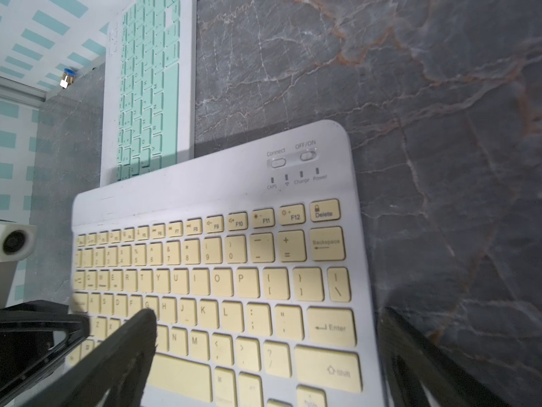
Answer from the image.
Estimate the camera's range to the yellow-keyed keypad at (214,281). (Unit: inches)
Somewhere near 5.4 inches.
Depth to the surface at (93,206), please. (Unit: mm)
Roughly 205 millimetres.
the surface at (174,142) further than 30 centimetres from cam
No
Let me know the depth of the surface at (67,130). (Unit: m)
The depth is 0.337 metres.
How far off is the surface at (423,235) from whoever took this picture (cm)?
Close to 9.5 centimetres.
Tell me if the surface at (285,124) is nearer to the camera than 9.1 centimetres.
No
